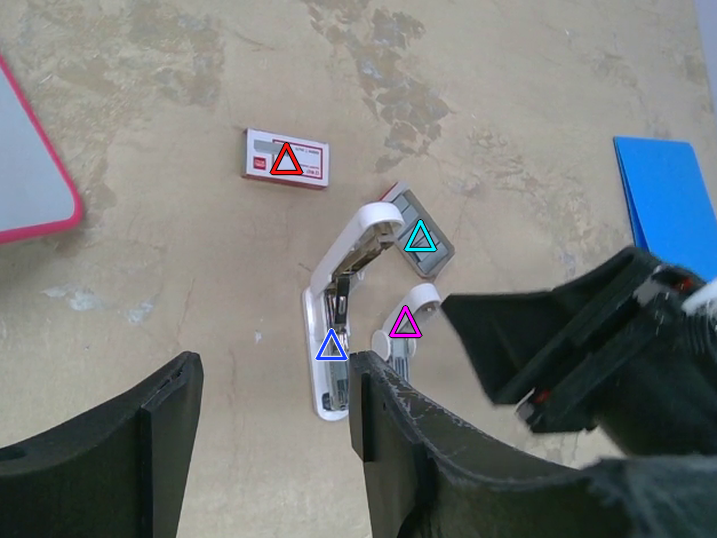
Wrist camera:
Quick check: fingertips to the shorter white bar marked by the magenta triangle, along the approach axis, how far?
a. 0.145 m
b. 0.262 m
a. 0.145 m
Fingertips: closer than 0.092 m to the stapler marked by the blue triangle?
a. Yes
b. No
b. No
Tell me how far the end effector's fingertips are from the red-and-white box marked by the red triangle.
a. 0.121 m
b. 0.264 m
b. 0.264 m
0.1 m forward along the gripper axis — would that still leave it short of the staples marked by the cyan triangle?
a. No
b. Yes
b. Yes
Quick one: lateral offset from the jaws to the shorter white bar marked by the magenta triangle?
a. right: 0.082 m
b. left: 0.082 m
a. right: 0.082 m
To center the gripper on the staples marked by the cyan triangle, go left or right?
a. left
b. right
b. right
